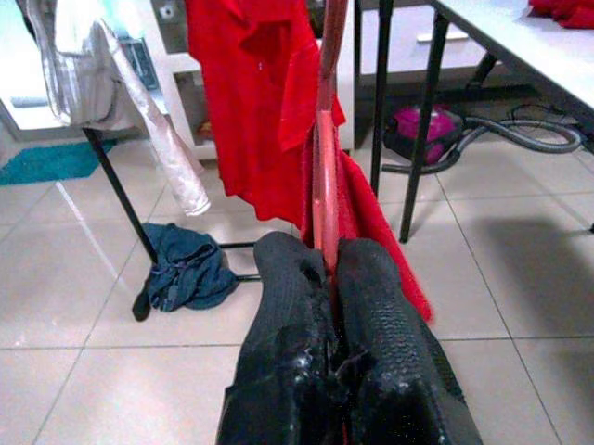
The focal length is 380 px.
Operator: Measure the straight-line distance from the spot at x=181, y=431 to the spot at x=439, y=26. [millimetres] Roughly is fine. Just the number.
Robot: 1029
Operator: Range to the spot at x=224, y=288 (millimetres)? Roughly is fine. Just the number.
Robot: 1086
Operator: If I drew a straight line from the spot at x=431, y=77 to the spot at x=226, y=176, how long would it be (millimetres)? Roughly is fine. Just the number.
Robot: 560
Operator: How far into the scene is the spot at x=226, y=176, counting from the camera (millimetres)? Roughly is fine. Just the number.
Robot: 1016
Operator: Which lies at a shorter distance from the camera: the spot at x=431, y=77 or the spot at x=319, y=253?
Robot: spot at x=319, y=253
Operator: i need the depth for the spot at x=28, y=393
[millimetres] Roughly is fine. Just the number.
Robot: 957
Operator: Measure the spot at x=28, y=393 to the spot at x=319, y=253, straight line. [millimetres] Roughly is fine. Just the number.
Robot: 1189
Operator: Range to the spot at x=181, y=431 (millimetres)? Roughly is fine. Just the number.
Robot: 829
